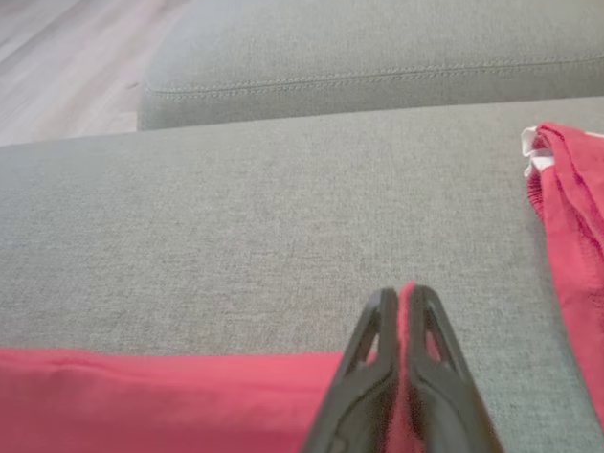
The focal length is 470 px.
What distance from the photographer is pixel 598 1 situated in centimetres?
47.5

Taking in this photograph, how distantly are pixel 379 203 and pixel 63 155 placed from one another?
24.0 centimetres

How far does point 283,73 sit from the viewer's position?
0.488m

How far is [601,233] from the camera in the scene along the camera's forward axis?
14.6cm

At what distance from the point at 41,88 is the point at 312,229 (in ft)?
4.991

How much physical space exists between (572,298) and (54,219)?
0.271 meters

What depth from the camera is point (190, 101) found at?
51.3cm

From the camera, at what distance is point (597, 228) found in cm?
14.8

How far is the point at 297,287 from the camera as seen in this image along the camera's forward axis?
210mm

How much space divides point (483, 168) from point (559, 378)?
0.133 meters

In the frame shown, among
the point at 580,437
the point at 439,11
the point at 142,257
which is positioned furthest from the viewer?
the point at 439,11

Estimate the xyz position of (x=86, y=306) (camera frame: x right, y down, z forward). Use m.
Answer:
(-0.094, 0.036, 0.228)

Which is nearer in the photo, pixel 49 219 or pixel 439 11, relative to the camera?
pixel 49 219

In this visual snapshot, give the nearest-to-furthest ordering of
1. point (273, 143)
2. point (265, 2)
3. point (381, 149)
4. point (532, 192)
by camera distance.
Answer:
point (532, 192), point (381, 149), point (273, 143), point (265, 2)

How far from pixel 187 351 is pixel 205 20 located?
18.96 inches

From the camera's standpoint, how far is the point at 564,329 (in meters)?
0.165

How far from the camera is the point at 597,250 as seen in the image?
150mm

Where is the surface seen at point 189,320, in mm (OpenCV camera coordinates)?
(-46, 40, 208)

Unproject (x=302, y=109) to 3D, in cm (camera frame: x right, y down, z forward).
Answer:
(0.2, -11.6, 48.8)

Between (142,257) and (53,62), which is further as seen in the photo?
(53,62)

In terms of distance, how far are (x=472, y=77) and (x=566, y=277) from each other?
337 millimetres

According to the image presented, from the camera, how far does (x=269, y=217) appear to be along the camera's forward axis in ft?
0.825

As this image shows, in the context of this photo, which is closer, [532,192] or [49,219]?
[532,192]
